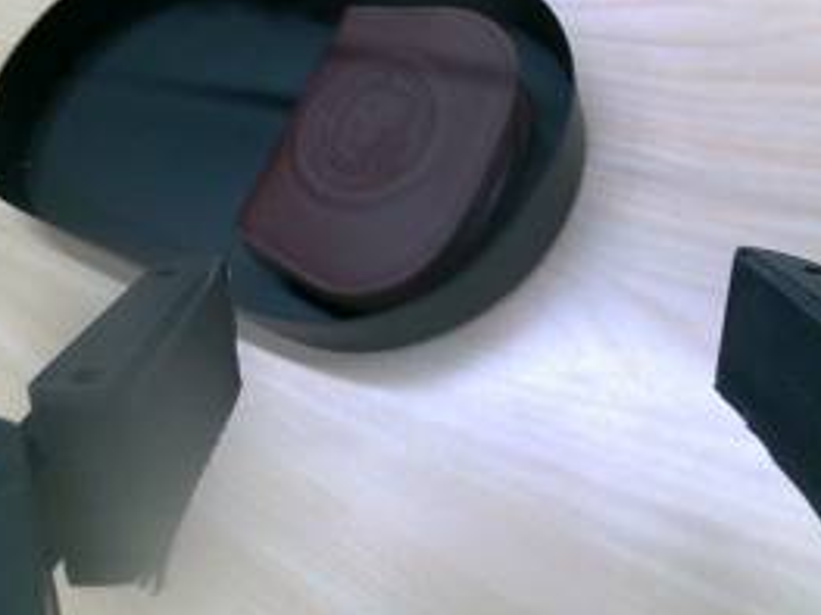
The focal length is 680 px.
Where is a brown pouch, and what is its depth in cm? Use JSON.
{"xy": [379, 191], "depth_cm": 22.1}
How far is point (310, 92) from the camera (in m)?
0.25
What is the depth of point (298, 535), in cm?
20.8
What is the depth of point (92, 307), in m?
0.28
